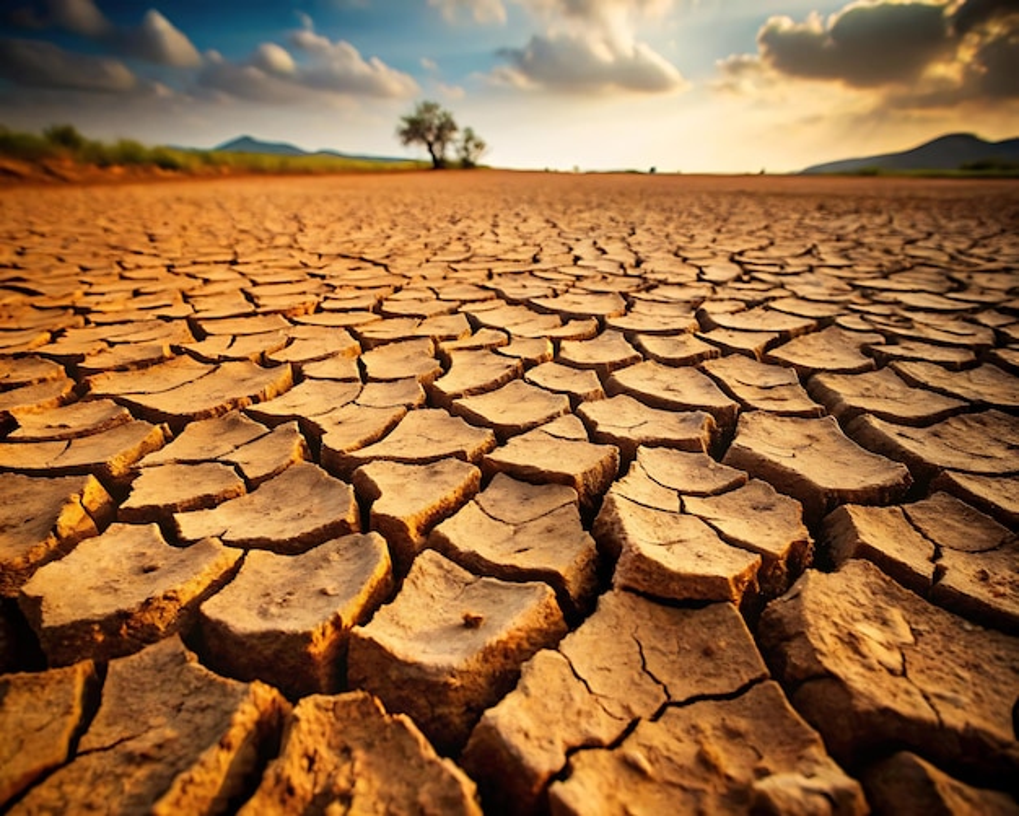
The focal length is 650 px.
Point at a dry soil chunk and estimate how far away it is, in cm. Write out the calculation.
Position in the image: (121, 593)
Endpoints: (30, 622), (241, 554)
Size in the image = √((241 − 30)² + (622 − 554)²) = 222 px
Physical size ≈ 20.0 cm
Distance from the camera = focal length × physical size ÷ size in the image = 650 × 20.0 ÷ 222 = 58.6 cm
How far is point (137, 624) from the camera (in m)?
0.586
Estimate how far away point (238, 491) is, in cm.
59.8
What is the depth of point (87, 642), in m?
0.585
